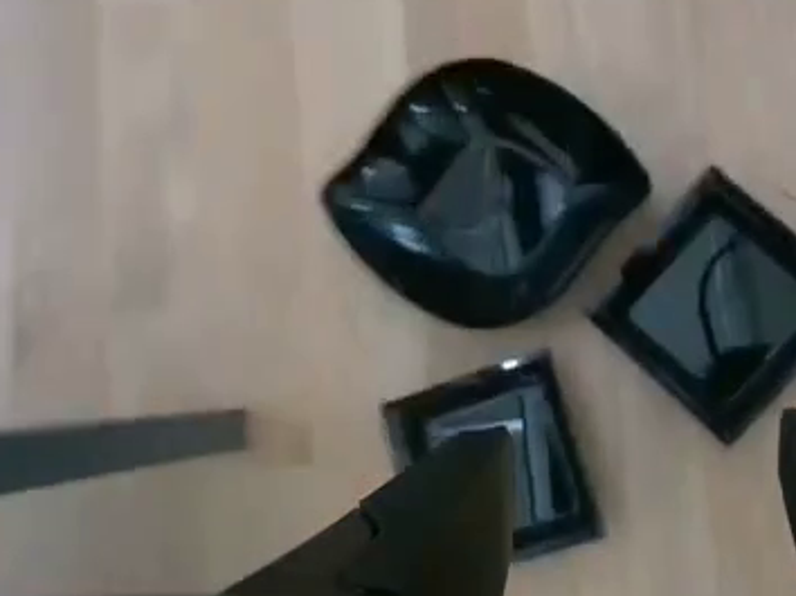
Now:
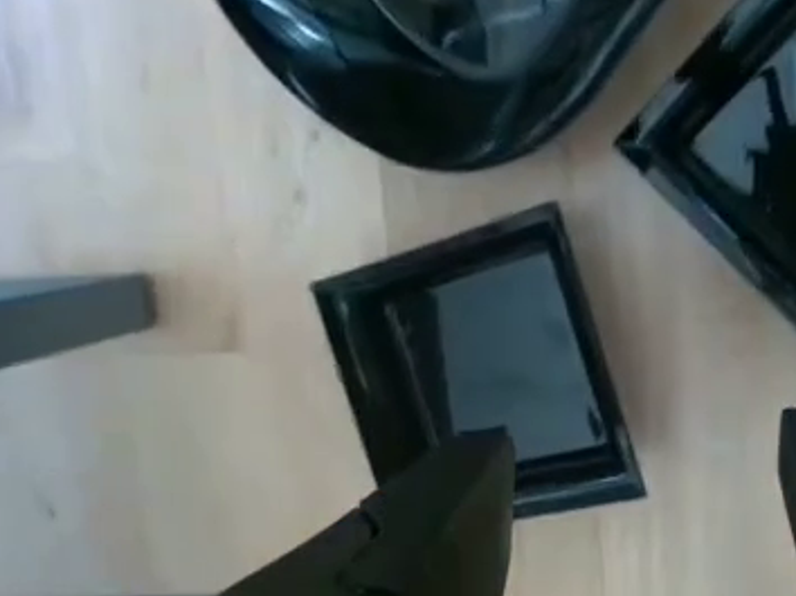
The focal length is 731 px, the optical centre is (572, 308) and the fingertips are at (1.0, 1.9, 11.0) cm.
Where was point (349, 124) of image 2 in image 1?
[417, 302]
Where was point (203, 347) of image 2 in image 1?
[281, 463]
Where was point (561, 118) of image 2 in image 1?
[548, 298]
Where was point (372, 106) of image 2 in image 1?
[431, 288]
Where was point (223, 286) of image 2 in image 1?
[301, 419]
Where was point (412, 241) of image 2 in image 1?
[450, 374]
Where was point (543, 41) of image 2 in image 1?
[539, 255]
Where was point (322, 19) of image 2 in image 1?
[402, 237]
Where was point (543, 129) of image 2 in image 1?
[538, 304]
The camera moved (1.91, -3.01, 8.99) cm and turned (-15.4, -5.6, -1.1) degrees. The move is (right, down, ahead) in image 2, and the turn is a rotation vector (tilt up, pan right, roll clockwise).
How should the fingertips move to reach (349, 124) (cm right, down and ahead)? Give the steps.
Match in image 1: (417, 302)
Lens distortion: small
Without the rotation = (417, 302) rotated by (15.4, 5.6, 1.1) degrees = (488, 99)
Disparity in x = 488 - 349 = 139 px
Pixels from centre = 488 - 572 = -84 px
Depth = (focal length * move right - pixels from centre * move ahead) / disparity = (731 * 1.91 - (-84) * 8.99) / 139 = (1396.21 - (-755.16)) / 139 = 2151.37 / 139 = 15.5 cm
Right of the camera = (x - centre x) * depth / focal length = (349 - 572) * 15.5 / 731 = -4.7 cm
Down from the camera = (y - centre y) * depth / focal length = (124 - 308) * 15.5 / 731 = -3.9 cm
From the fingertips = (right, down, depth) - fingertips = (-4.7, -3.9, 15.5) - (1.0, 1.9, 11.0) = (-5.7, -5.8, 4.5) cm
Is that point where the fingertips would close? no
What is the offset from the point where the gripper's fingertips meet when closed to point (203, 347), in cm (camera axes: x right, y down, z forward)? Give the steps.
Match in image 1: (281, 463)
Lens distortion: small
Without the rotation = (281, 463) rotated by (15.4, 5.6, 1.1) degrees = (365, 258)
Disparity in x = 365 - 203 = 162 px
Pixels from centre = 365 - 572 = -207 px
Depth = (focal length * move right - pixels from centre * move ahead) / disparity = (731 * 1.91 - (-207) * 8.99) / 162 = (1396.21 - (-1860.93)) / 162 = 3257.14 / 162 = 20.1 cm
Right of the camera = (x - centre x) * depth / focal length = (203 - 572) * 20.1 / 731 = -10.1 cm
Down from the camera = (y - centre y) * depth / focal length = (347 - 308) * 20.1 / 731 = 1.1 cm
From the fingertips = (right, down, depth) - fingertips = (-10.1, 1.1, 20.1) - (1.0, 1.9, 11.0) = (-11.1, -0.8, 9.1) cm
Is that point where the fingertips would close? no
